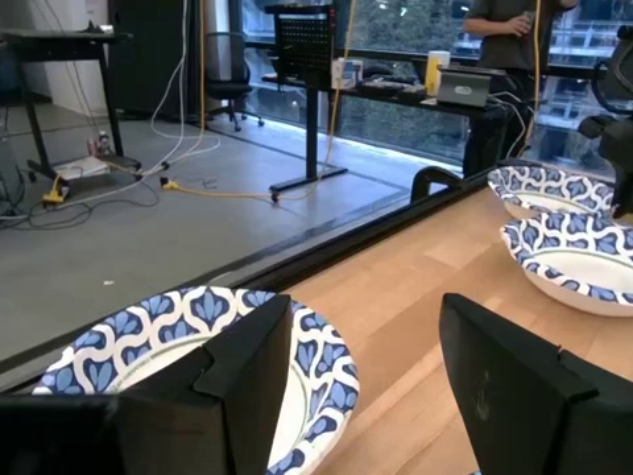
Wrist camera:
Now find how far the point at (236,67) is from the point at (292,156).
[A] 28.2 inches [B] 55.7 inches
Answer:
B
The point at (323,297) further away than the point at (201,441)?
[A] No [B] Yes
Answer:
B
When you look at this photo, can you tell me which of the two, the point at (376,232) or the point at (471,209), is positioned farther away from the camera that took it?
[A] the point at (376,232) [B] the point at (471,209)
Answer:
B
